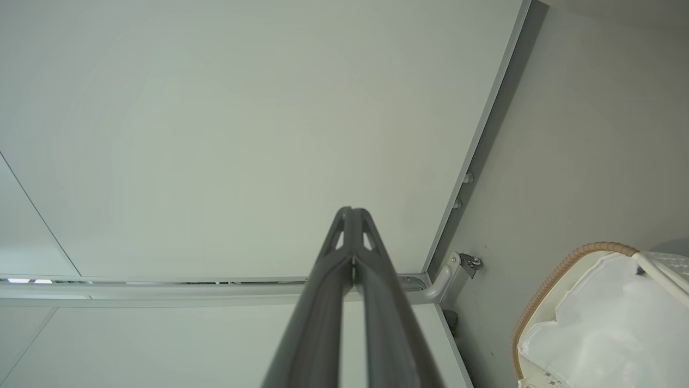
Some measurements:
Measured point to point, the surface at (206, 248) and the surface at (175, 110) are 42.3cm apart.
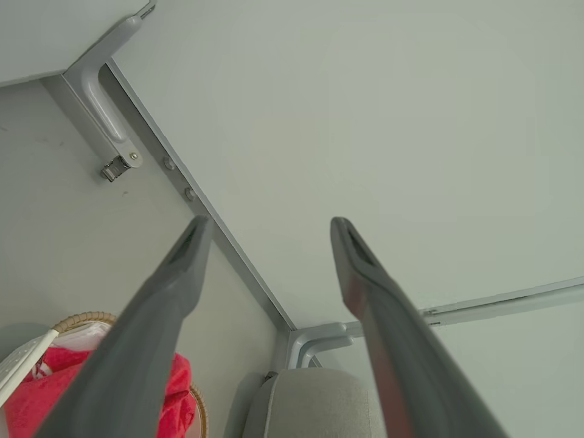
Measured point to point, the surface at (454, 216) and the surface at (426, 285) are 21.5cm apart.
